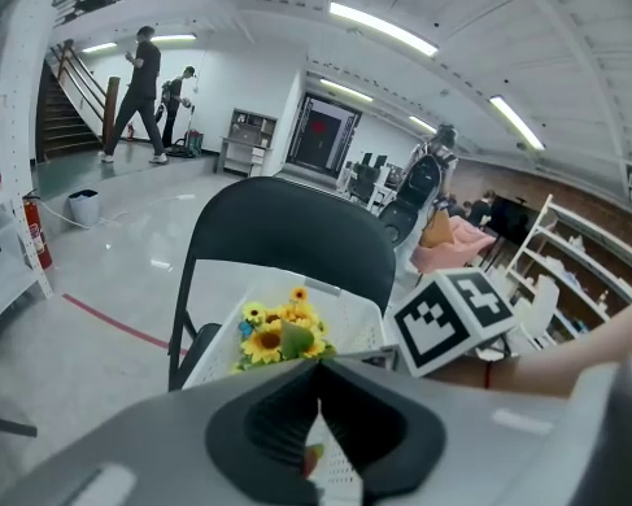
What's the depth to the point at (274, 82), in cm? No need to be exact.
Approximately 298 cm
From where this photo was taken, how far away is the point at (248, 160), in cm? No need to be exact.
Approximately 350 cm
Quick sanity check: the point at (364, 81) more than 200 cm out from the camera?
Yes
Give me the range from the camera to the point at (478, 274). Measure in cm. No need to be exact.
Approximately 15 cm
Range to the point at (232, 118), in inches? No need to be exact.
Approximately 125 in
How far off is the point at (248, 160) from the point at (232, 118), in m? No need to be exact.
Approximately 0.88 m
